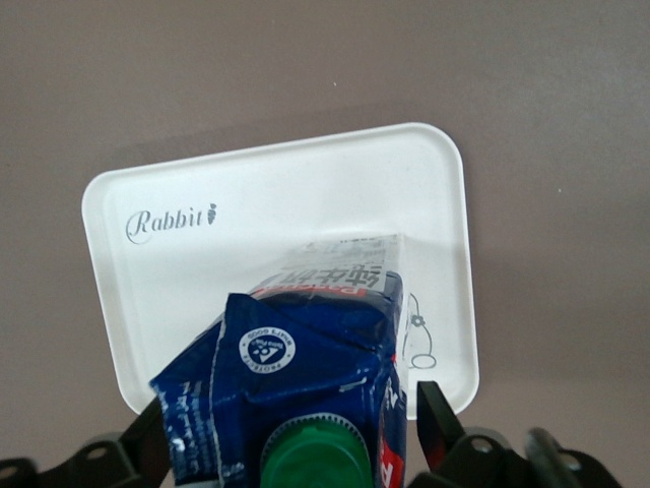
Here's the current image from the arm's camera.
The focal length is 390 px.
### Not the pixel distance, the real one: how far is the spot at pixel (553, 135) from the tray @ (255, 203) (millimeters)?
About 214 mm.

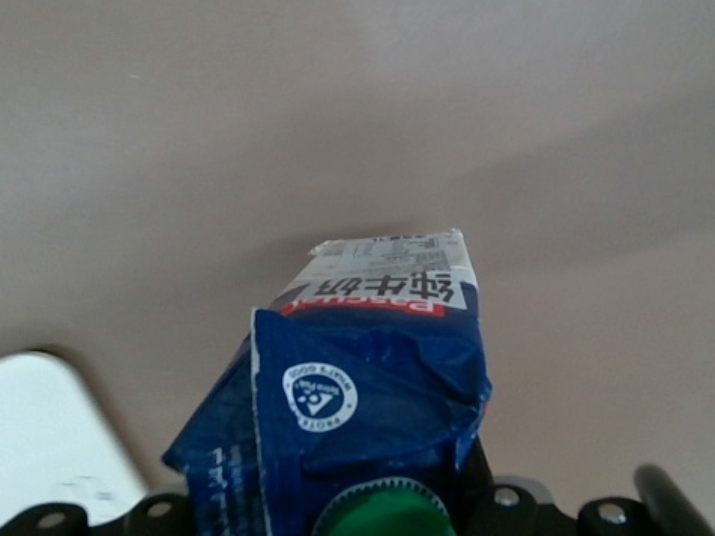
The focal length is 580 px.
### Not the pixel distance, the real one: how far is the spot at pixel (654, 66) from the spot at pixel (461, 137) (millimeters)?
About 130 mm.

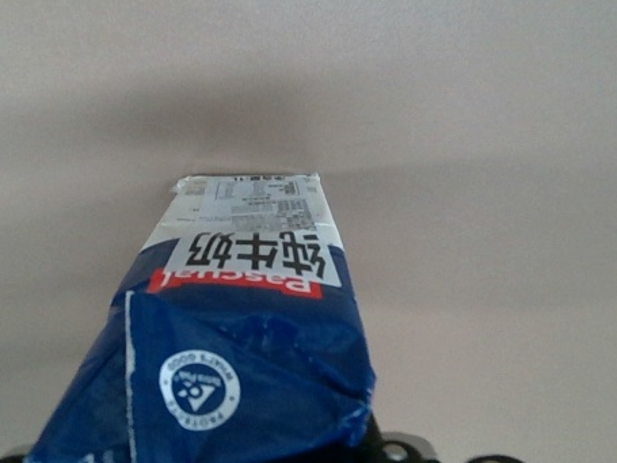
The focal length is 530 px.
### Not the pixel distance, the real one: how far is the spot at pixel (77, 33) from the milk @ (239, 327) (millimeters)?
About 193 mm.

